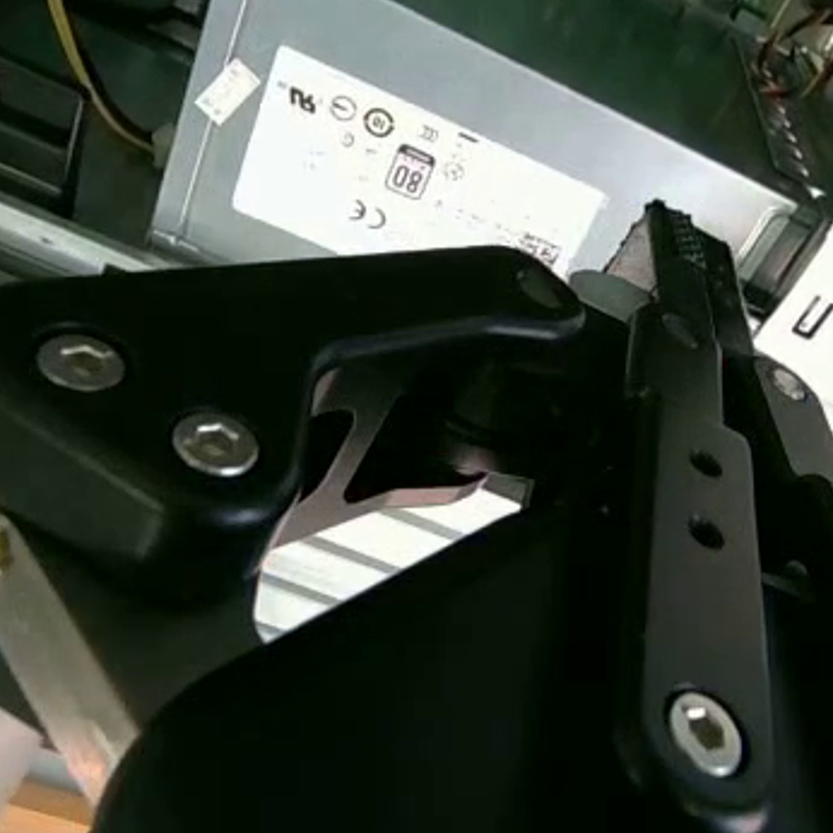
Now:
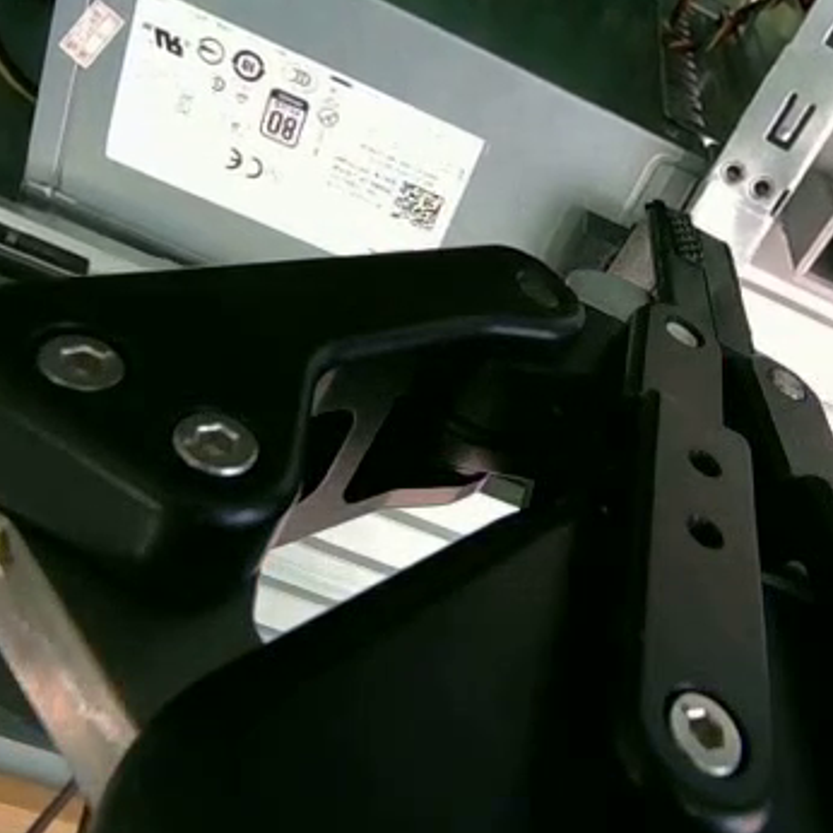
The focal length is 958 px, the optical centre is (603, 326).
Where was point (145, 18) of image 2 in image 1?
[281, 77]
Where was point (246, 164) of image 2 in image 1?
[369, 216]
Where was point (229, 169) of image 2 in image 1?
[353, 220]
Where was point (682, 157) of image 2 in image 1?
[795, 210]
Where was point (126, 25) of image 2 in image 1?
[261, 84]
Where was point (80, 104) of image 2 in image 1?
[211, 159]
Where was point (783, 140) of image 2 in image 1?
out of view
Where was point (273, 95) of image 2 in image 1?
[401, 150]
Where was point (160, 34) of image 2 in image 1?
[294, 93]
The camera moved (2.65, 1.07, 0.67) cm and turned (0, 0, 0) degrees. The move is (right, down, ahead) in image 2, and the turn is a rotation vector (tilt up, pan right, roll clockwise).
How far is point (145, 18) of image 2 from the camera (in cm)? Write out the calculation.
Match in image 1: (281, 77)
Lens distortion: small
Corrected for the turn = (281, 77) rotated by (0, 0, 0) degrees = (281, 77)
Shift in x = 281 − 145 = 136 px
Pixels from centre = 281 − 603 = -322 px
Depth = (focal length × move right − pixels from centre × move ahead) ÷ shift = (958 × 2.65 − (-322) × 0.67) ÷ 136 = (2538.7 − (-215.74)) ÷ 136 = 2754.44 ÷ 136 = 20.3 cm
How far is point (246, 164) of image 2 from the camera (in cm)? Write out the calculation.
Match in image 1: (369, 216)
Lens distortion: small
Corrected for the turn = (369, 216) rotated by (0, 0, 0) degrees = (369, 216)
Shift in x = 369 − 246 = 123 px
Pixels from centre = 369 − 603 = -234 px
Depth = (focal length × move right − pixels from centre × move ahead) ÷ shift = (958 × 2.65 − (-234) × 0.67) ÷ 123 = (2538.7 − (-156.78)) ÷ 123 = 2695.48 ÷ 123 = 21.9 cm
